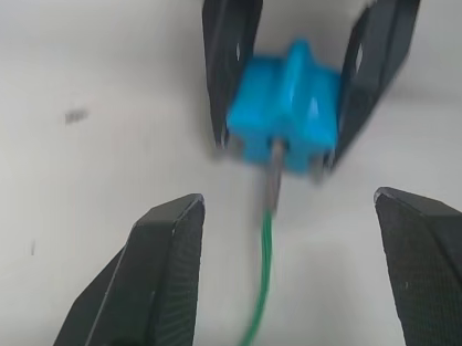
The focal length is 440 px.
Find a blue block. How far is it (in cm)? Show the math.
Pixel: (287, 95)
Opposite edges: (237, 91), (336, 115)
Span in pixels = sqrt((336 - 237)**2 + (115 - 91)**2) = 102 px
Physical span ~ 3.0 cm
Depth = focal length * physical span / span in pixels = 440 * 3.0 / 102 = 12.9 cm
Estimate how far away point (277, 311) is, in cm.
11.9
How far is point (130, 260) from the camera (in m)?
0.067
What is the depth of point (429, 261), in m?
0.071
